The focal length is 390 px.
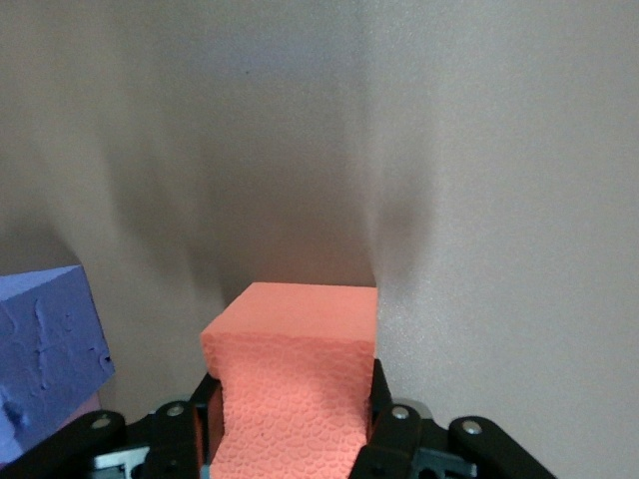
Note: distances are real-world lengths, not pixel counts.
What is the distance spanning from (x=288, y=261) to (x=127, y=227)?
3.10 inches

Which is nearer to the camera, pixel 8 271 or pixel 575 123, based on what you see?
pixel 575 123

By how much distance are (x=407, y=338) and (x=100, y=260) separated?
0.156m

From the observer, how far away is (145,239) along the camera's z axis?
0.606 ft

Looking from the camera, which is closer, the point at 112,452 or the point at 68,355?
the point at 112,452

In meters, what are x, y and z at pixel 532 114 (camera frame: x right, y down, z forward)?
(0.086, -0.053, 0.158)

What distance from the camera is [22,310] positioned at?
0.511 ft

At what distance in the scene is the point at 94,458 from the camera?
100 millimetres

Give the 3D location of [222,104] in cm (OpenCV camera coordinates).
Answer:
(-4.3, -6.0, 16.6)

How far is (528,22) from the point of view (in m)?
0.149

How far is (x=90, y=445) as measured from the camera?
0.098 metres

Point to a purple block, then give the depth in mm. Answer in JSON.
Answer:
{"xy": [45, 349], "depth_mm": 164}

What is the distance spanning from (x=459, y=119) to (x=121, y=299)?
0.181 m

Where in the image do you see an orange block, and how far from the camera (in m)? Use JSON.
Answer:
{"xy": [296, 370], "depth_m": 0.130}

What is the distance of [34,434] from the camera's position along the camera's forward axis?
15.5cm

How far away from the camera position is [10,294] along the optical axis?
0.156 m

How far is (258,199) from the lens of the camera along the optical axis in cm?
17.6

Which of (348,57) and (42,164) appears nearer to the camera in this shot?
(348,57)

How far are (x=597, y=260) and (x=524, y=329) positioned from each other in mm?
44
